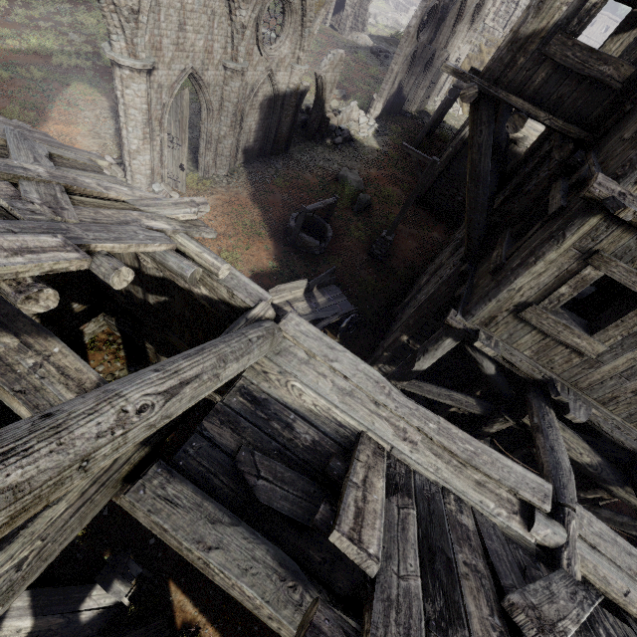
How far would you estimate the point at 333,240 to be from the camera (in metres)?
15.0

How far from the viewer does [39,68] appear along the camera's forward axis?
51.8ft

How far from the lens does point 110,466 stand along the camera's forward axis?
9.71 feet

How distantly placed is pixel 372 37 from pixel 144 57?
1781 inches

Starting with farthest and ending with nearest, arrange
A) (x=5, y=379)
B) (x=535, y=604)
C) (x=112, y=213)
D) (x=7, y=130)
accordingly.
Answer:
1. (x=7, y=130)
2. (x=112, y=213)
3. (x=5, y=379)
4. (x=535, y=604)

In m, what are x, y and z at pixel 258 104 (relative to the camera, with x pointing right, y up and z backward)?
(-2.73, 9.74, -14.46)

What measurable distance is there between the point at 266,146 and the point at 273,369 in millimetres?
15880

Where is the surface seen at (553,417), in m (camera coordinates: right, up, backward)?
(4.08, -1.72, -5.52)

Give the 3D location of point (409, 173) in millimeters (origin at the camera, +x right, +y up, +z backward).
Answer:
(5964, 9484, -20859)

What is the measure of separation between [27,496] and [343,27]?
164 feet

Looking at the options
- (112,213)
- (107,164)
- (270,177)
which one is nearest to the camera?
(112,213)

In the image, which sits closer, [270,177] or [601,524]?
[601,524]

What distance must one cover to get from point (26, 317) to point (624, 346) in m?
8.23

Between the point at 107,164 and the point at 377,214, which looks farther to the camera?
the point at 377,214

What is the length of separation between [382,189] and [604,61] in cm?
1383

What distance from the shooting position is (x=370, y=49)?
36.6m

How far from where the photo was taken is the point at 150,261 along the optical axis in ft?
16.7

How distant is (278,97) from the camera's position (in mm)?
14852

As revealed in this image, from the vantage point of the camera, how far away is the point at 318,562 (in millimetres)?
3133

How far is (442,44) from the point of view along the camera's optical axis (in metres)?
25.4

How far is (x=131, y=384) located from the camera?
2.08 m

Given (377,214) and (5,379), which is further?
(377,214)

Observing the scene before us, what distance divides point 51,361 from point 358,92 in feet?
106
